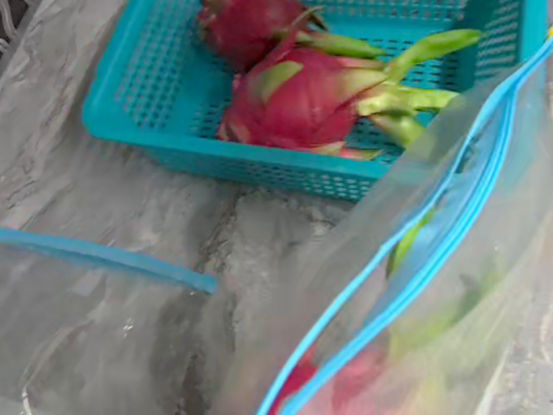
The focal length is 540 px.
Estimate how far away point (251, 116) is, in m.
0.453
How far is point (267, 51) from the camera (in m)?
0.512
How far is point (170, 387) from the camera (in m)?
0.448
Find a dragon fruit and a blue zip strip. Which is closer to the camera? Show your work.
Dragon fruit: at (302, 100), depth: about 43.9 cm
Blue zip strip: at (103, 256), depth: about 51.6 cm
Comparison: 43.9 < 51.6
Closer: dragon fruit
